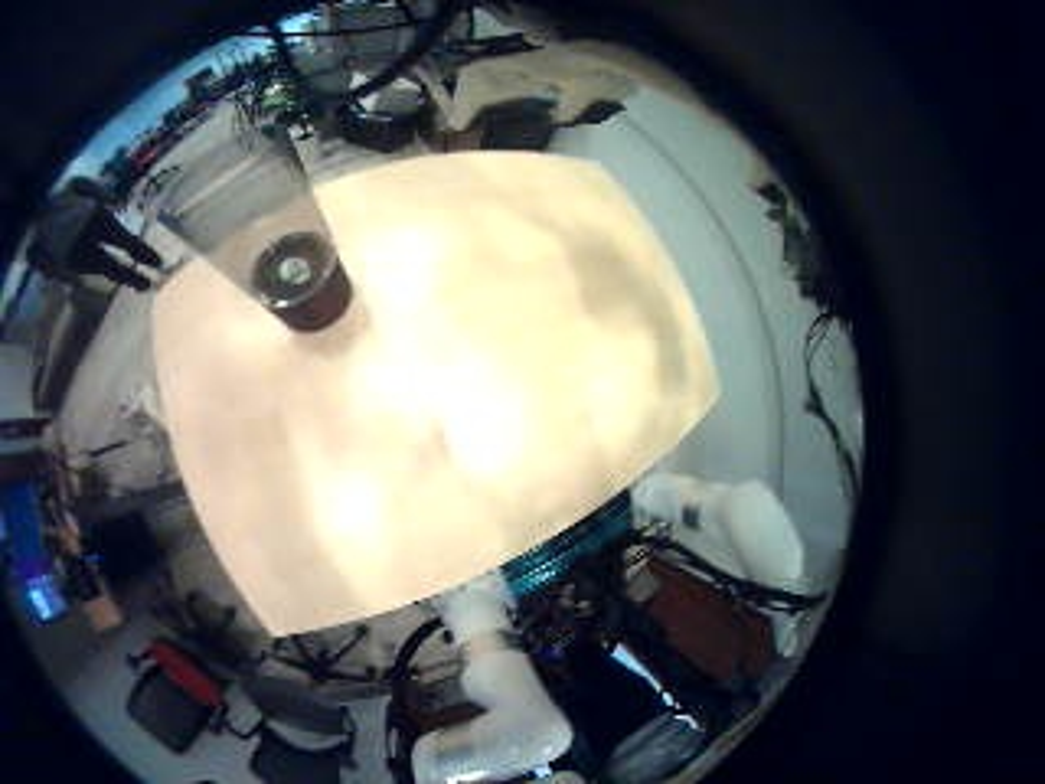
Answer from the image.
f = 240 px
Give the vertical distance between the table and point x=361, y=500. 0.00 metres
